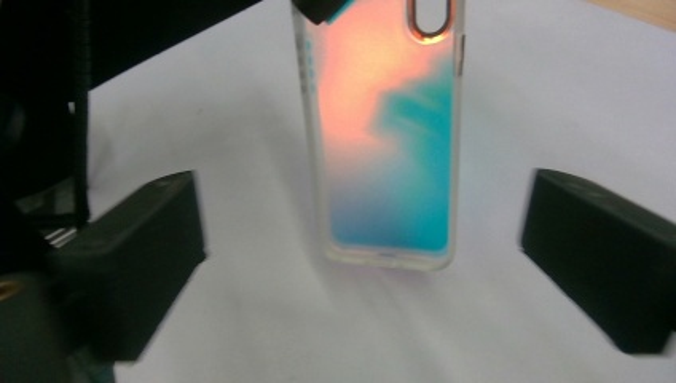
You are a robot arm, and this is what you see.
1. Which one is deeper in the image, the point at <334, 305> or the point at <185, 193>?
point at <334, 305>
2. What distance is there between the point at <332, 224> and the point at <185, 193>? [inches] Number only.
4.4
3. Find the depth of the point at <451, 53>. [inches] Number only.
5.4
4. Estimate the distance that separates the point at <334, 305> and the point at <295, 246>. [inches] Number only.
2.1
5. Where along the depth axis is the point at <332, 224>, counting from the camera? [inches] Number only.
7.3
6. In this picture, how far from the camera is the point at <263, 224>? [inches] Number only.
10.5
